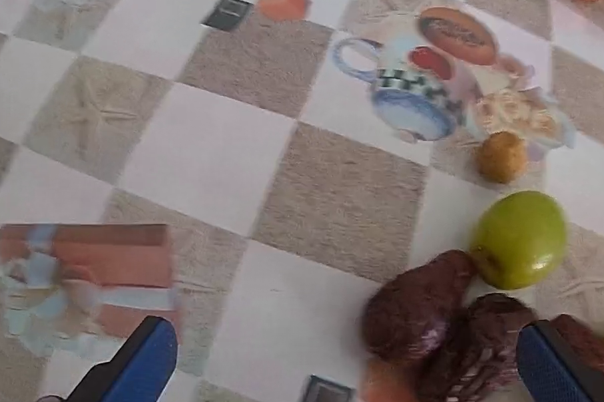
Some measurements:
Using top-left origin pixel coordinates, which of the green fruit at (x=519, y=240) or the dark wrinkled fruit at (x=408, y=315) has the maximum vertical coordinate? the dark wrinkled fruit
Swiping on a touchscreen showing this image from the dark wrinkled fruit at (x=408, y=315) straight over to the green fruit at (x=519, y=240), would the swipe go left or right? right
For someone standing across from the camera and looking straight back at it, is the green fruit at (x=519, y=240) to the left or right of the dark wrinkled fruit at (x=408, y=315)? left
